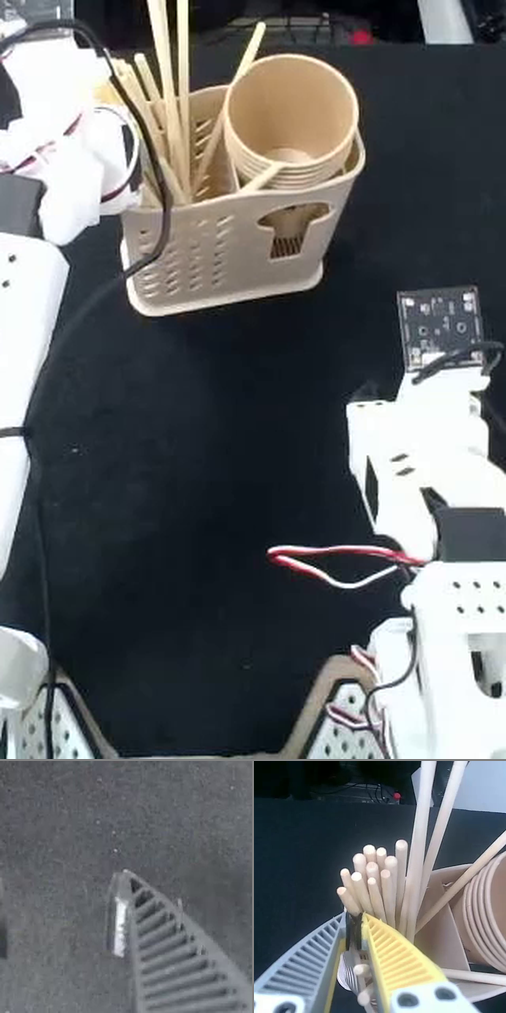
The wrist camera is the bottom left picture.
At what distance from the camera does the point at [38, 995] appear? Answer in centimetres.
around 18.7cm
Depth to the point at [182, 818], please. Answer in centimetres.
around 20.7cm
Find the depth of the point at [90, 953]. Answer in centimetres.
around 19.3cm
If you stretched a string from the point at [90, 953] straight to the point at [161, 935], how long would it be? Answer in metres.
around 0.079m
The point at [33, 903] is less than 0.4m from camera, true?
yes
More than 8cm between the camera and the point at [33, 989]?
yes
